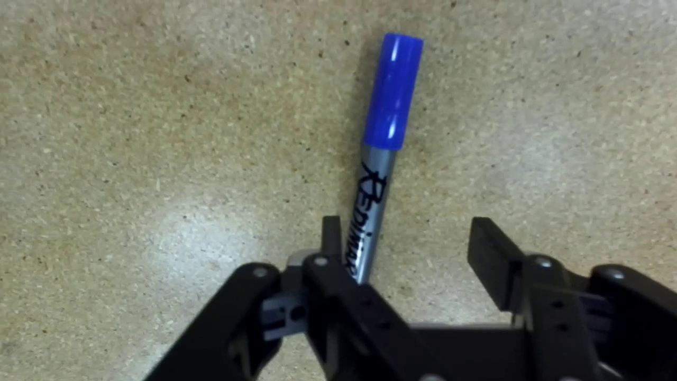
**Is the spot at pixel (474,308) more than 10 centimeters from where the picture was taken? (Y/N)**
Y

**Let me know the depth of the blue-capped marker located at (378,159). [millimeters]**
The blue-capped marker located at (378,159) is at a depth of 172 millimeters.

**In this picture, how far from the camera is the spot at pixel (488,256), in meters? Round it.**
The spot at pixel (488,256) lies at roughly 0.15 meters from the camera.

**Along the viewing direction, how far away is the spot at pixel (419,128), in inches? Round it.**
The camera is separated from the spot at pixel (419,128) by 7 inches.

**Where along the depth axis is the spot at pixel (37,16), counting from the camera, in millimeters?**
Looking through the camera, the spot at pixel (37,16) is about 164 millimeters away.

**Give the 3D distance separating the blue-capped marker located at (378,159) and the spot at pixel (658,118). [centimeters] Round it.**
A straight line from the blue-capped marker located at (378,159) to the spot at pixel (658,118) would be 14 centimeters long.

